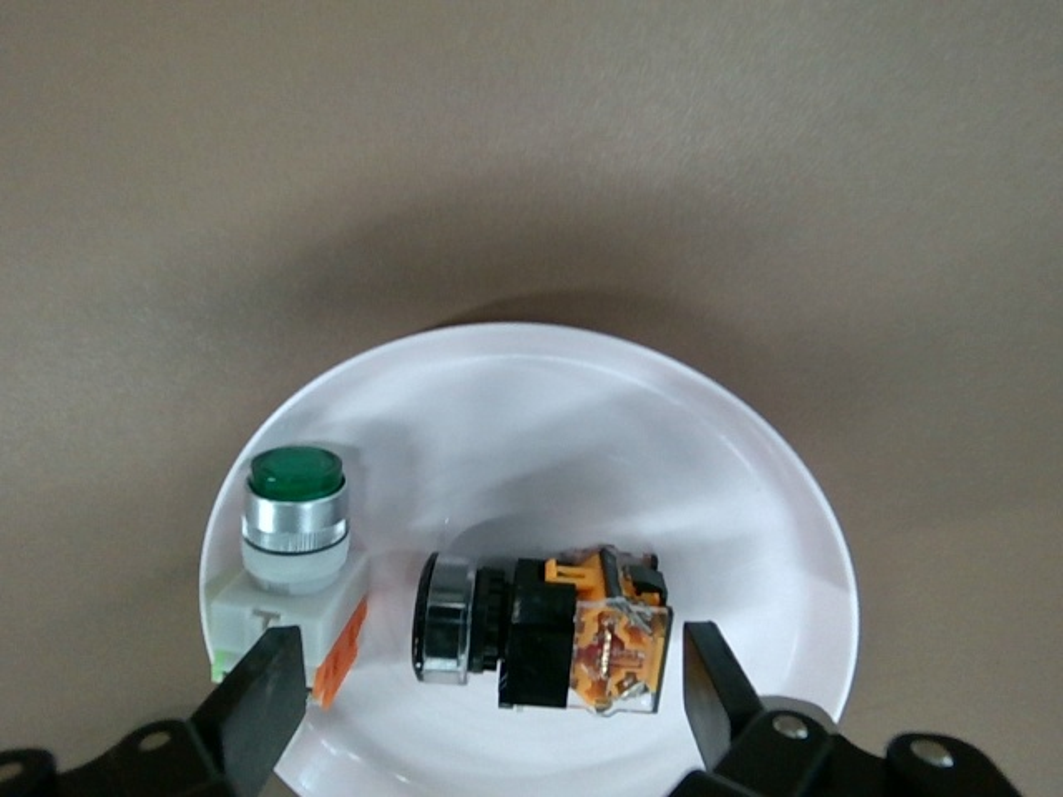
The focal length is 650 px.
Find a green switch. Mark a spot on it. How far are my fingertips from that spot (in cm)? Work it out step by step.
Where the fingertips would meet: at (493, 635), depth: about 16.4 cm
Green switch: at (293, 474), depth: about 16.7 cm
Forward = object depth - fingertip depth = 16.7 - 16.4 = 0.3 cm
Right of the fingertips: about -5.2 cm
Down from the fingertips: about -4.1 cm
Total distance = sqrt(forward^2 + right^2 + down^2) = sqrt(0.3^2 + (-5.2)^2 + (-4.1)^2) = 6.6 cm
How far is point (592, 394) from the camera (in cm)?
17.5
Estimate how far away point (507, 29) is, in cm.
15.6
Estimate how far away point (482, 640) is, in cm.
17.0
